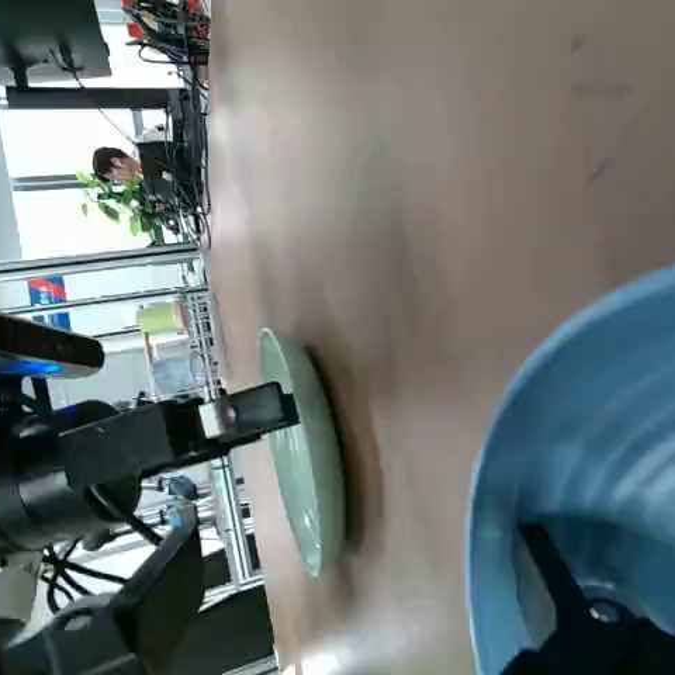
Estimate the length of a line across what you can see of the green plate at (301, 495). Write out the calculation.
True span ≈ 17.2 cm
Opposite edges: (279, 334), (330, 563)
Span in pixels = sqrt((330 - 279)^2 + (563 - 334)^2) = 235 px
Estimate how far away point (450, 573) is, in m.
0.236
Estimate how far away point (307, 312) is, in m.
0.417
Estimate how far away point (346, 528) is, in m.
0.414
